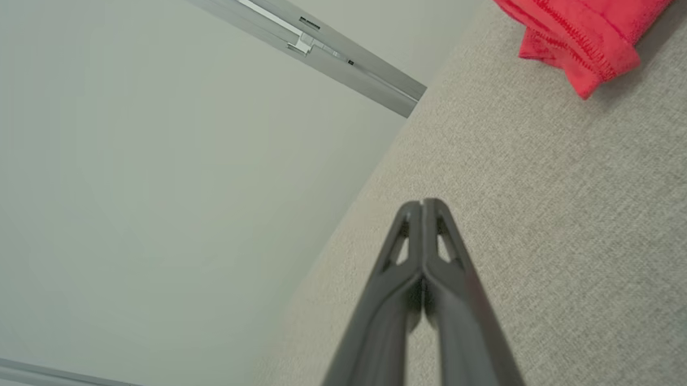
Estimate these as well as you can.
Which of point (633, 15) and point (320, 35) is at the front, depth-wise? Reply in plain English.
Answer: Closer: point (633, 15)
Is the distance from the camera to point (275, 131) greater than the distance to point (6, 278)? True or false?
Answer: False
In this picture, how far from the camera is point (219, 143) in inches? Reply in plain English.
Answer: Around 31.3 inches.
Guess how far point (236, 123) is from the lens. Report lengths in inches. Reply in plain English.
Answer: Looks like 30.6 inches.
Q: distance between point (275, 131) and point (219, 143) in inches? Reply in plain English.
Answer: I'd say 4.1 inches.
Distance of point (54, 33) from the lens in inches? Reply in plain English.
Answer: I'd estimate 26.8 inches.
